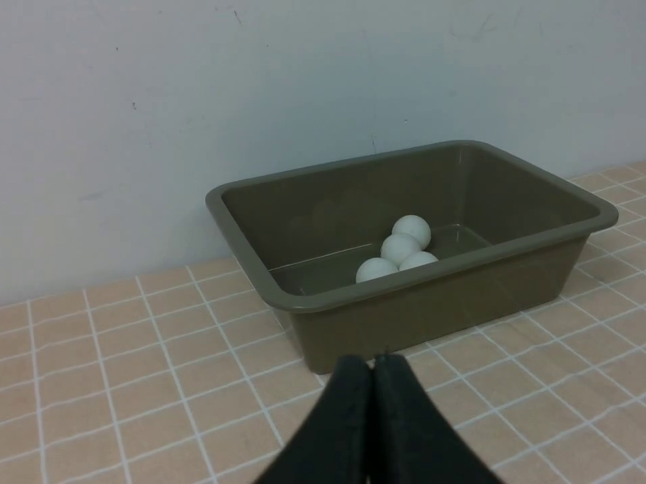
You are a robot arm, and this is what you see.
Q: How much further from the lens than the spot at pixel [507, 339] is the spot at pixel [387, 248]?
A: 7.6 centimeters.
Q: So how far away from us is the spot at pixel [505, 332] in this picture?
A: 49.8 centimeters.
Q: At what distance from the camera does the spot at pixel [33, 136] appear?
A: 53.1 centimeters.
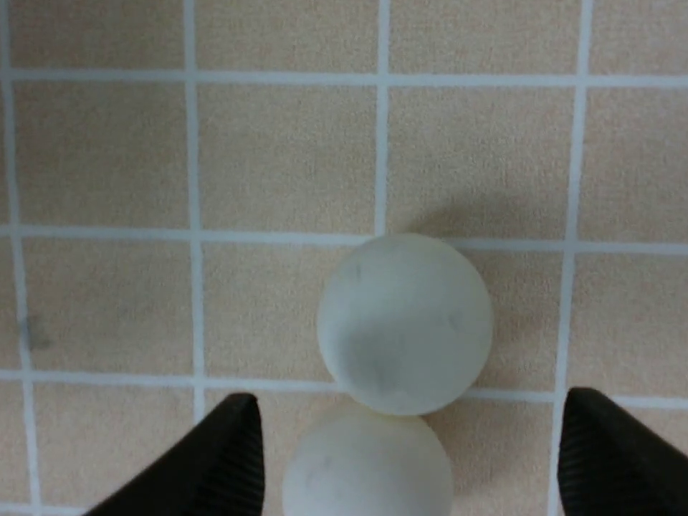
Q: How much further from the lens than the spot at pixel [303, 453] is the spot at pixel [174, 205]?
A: 2.2 centimeters.
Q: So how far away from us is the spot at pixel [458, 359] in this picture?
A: 13.0 centimeters.
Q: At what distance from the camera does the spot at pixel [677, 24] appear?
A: 14.8 centimeters.
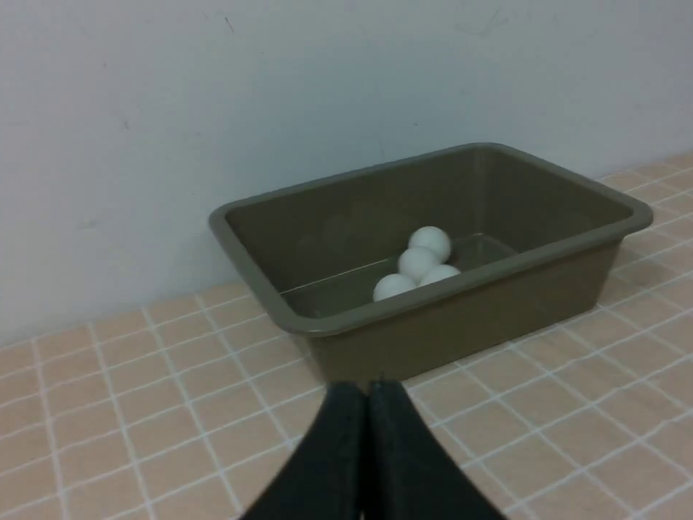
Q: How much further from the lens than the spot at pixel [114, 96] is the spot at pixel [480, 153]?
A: 11.4 centimeters.
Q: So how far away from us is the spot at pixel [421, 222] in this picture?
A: 64.5 centimeters.
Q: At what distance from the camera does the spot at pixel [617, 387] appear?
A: 45.2 centimeters.
